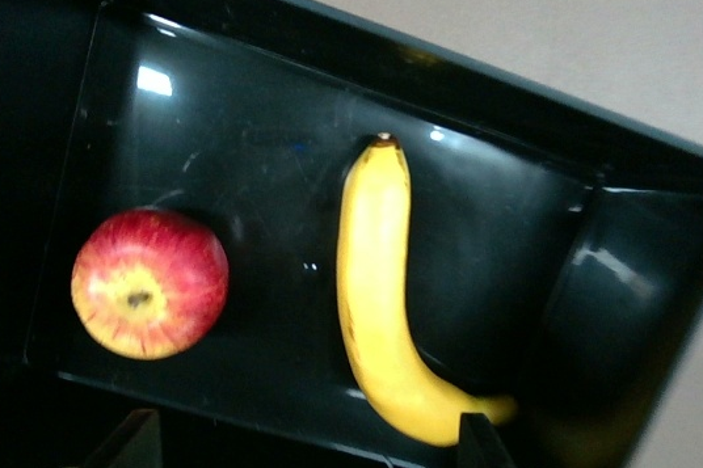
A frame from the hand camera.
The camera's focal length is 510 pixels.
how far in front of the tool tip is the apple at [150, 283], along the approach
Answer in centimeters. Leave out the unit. 7.2
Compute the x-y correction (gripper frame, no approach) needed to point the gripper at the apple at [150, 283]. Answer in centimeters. left: 7.7 and up: 4.0
